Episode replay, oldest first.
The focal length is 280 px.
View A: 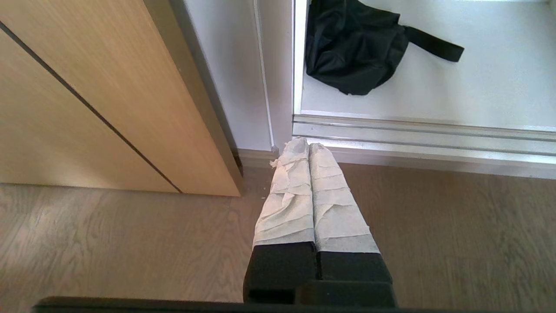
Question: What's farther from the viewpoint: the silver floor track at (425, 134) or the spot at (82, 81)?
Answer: The silver floor track at (425, 134)

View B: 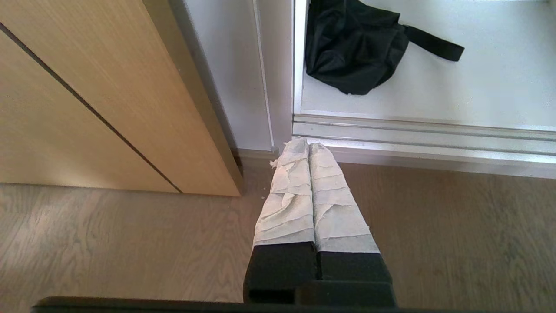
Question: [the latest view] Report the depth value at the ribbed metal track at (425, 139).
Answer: ~73.3 centimetres

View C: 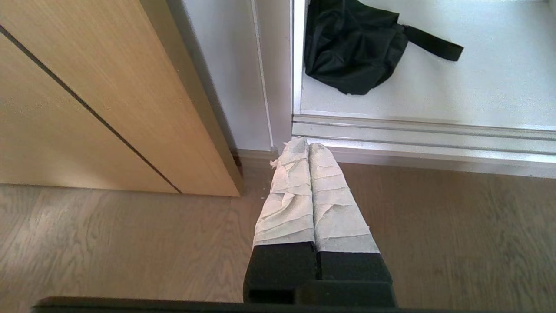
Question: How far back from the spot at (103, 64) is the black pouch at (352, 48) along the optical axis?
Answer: ~43.9 centimetres

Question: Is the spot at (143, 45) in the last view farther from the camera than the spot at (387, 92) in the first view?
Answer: No

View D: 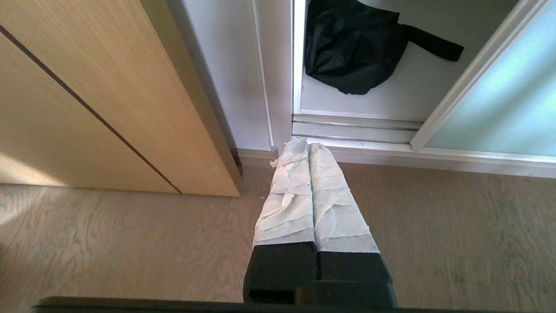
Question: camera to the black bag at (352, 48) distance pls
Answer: ~75.1 centimetres

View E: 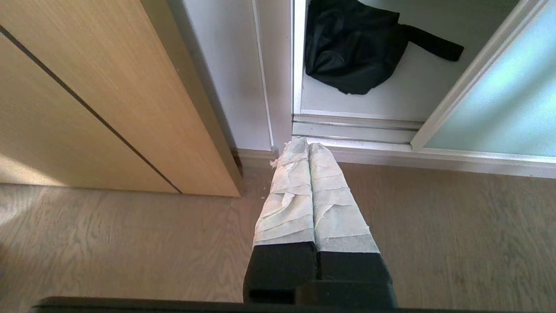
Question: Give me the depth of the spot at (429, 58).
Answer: ~83.5 centimetres

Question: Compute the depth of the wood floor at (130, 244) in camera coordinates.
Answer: ~70.4 centimetres

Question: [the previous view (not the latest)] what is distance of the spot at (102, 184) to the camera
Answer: ~71.1 centimetres

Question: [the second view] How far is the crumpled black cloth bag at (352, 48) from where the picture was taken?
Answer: ~75.2 centimetres

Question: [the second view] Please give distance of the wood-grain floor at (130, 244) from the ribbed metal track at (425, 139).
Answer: ~80.0 centimetres

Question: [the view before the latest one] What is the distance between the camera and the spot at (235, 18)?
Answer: ~38.2 centimetres

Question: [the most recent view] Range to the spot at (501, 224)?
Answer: ~70.4 centimetres

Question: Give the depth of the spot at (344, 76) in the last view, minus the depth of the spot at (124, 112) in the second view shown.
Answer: 33.3 centimetres

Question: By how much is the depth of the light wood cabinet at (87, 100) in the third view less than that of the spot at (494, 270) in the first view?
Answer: 28.2 centimetres

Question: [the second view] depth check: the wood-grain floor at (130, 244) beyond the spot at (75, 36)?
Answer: Yes

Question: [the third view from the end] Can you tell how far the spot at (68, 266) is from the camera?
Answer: ~68.5 centimetres

